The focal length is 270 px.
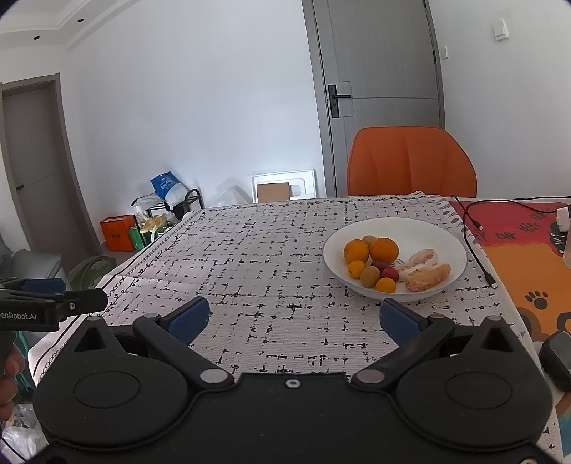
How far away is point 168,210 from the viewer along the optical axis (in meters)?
2.040

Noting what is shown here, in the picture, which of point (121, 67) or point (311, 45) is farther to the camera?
point (121, 67)

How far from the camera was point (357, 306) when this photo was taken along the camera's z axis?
31.7cm

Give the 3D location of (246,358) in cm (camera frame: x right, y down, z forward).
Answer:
(-5.0, 13.2, 26.2)

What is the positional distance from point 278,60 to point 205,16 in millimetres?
742

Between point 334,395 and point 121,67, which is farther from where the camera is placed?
point 121,67

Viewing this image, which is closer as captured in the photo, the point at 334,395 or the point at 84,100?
the point at 334,395

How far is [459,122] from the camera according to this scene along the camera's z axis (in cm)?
129.9

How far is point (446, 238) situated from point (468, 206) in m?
0.266

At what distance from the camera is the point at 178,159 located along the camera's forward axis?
6.604ft

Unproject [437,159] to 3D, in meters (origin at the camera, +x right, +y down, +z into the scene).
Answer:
(0.512, -0.269, 0.822)

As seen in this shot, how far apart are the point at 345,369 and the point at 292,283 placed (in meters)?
0.165

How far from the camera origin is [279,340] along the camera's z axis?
28.3 cm

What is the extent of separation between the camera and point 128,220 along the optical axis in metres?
2.177

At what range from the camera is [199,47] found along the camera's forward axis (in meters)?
1.564

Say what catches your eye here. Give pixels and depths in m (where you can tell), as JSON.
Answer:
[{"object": "orange chair", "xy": [410, 162], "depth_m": 0.859}, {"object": "red-orange mat", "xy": [528, 257]}, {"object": "white bowl", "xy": [439, 228], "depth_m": 0.381}, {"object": "kiwi", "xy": [370, 276], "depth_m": 0.328}, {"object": "black cable", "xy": [488, 278]}, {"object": "small red fruit", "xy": [390, 274], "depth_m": 0.322}]

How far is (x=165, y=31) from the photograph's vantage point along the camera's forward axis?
150.3cm

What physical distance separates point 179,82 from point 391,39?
5.279 feet
